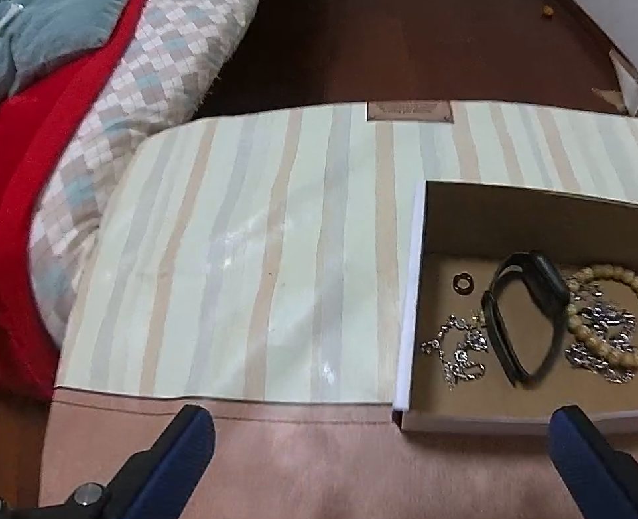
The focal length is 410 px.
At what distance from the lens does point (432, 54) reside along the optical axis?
1117mm

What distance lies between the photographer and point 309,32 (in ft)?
4.229

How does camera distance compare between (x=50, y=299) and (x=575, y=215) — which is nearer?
(x=575, y=215)

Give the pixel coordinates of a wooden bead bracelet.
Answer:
(635,316)

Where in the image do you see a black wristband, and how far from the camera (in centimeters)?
(528, 316), 22.0 centimeters

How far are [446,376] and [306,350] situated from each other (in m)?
0.083

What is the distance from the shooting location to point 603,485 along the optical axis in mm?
63

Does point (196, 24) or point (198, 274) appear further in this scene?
point (196, 24)

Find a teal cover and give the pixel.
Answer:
[44, 4]

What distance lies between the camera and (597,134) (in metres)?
0.288

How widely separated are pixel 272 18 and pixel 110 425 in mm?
1574

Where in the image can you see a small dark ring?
(463, 283)

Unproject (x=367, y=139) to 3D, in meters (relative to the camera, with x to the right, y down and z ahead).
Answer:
(0.037, -0.098, 0.318)

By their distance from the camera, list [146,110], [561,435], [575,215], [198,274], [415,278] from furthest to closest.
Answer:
[146,110] → [198,274] → [575,215] → [415,278] → [561,435]

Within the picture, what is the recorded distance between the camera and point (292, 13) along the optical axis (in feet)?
4.612

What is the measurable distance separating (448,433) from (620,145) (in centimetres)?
29.3

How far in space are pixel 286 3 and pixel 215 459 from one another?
1740 mm

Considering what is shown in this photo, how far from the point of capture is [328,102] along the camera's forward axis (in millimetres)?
1048

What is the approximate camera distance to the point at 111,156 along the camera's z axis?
0.361m

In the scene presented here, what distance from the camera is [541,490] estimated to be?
16.9cm

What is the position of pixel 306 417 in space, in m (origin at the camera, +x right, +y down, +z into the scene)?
(-0.009, 0.088, 0.217)
